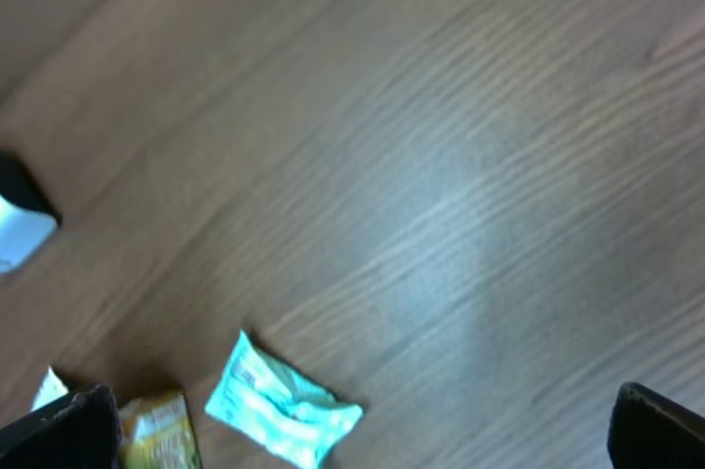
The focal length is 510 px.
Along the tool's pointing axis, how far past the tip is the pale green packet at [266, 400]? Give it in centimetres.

Approximately 24.9 centimetres.

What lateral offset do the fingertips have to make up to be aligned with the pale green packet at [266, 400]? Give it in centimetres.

That's 8.0 centimetres to the left.

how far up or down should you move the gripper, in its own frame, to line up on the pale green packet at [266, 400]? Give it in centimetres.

The gripper should go 23.7 centimetres down.

